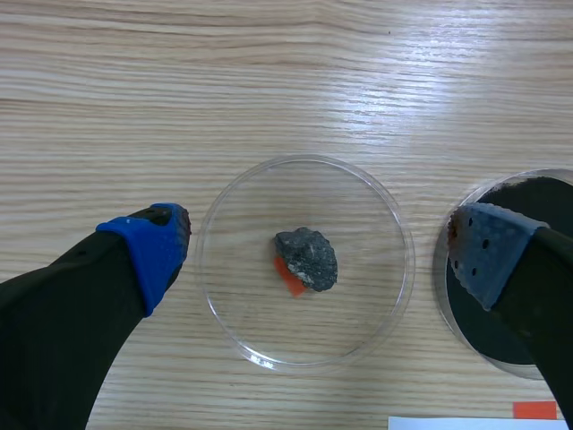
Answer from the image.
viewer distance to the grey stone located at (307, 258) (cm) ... 14.2
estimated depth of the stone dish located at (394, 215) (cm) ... 15.5
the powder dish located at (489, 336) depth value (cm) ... 15.4
